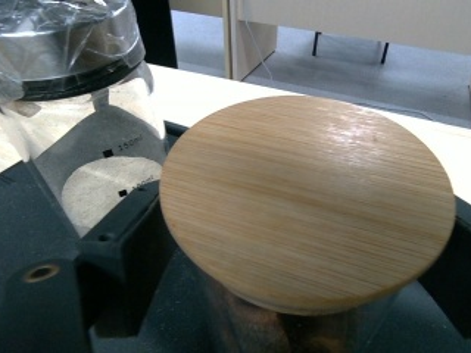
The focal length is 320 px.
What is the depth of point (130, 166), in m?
0.130
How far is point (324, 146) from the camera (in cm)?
7.1
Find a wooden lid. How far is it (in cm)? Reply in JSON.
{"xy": [306, 193], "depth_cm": 6.0}
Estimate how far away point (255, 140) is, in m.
0.072
